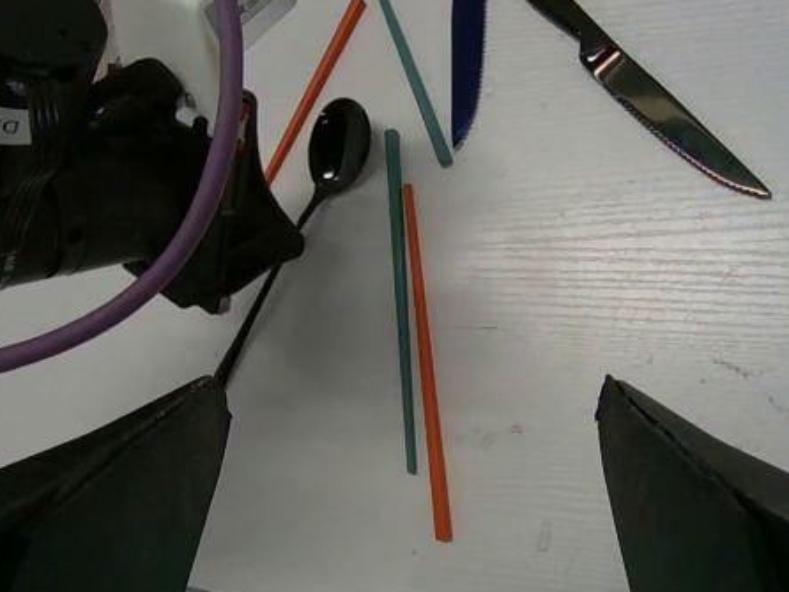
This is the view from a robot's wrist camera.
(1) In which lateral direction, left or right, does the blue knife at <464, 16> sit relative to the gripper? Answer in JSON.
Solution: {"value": "right"}
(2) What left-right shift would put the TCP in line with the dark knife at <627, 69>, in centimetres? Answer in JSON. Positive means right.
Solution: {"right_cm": 9.6}
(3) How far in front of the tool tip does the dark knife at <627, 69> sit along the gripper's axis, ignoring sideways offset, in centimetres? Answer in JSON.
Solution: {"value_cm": 22.6}
